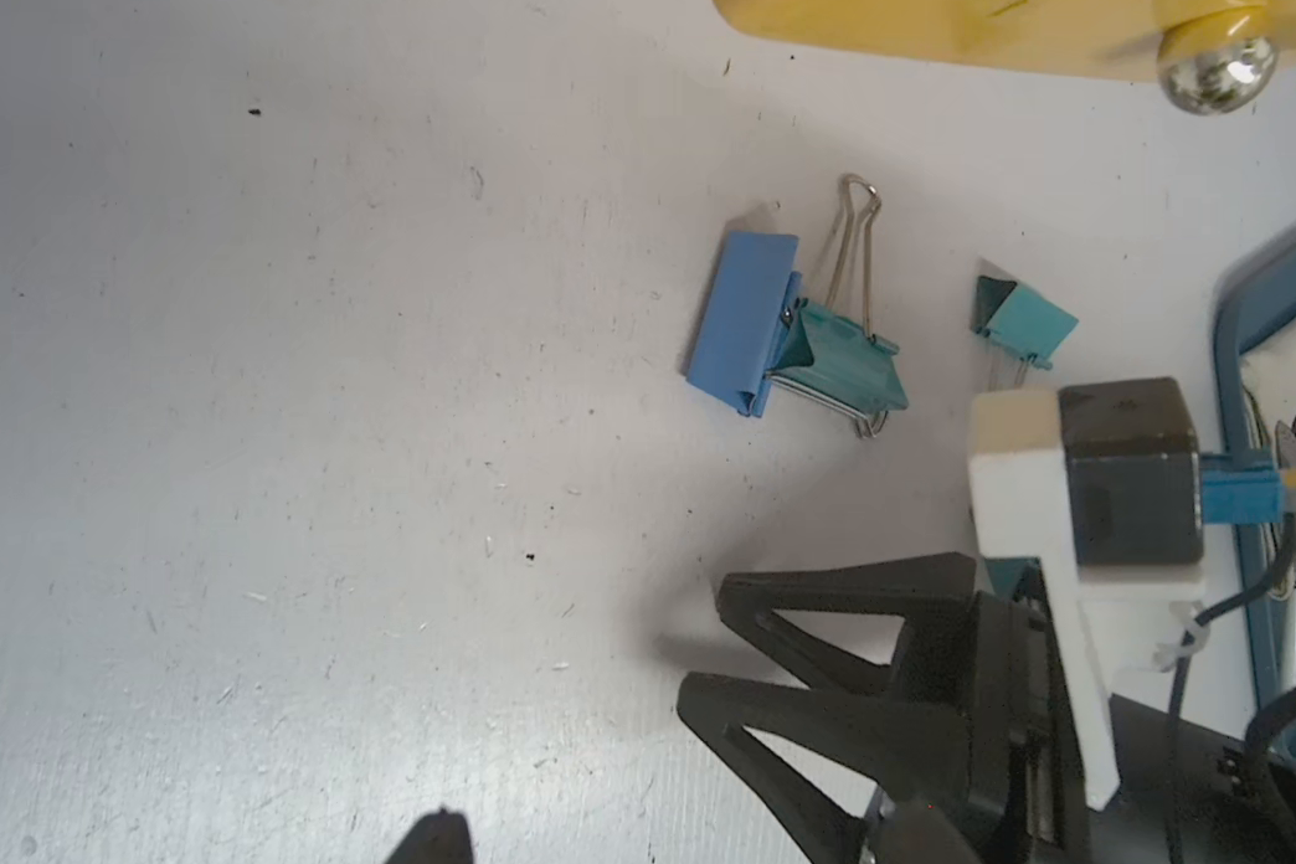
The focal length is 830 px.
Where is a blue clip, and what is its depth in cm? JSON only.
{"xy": [754, 291], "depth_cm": 27.2}
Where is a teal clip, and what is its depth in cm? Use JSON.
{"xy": [836, 363], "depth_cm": 29.3}
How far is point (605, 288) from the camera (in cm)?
25.9
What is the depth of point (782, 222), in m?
0.302
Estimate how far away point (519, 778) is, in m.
0.242
